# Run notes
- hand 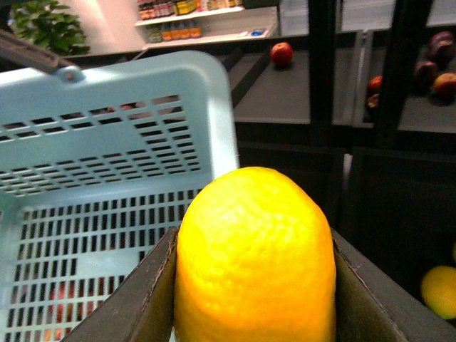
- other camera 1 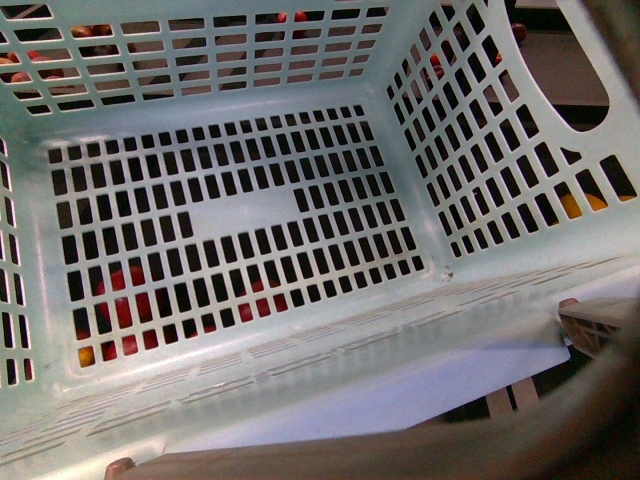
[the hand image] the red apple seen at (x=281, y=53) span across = 10.4 centimeters.
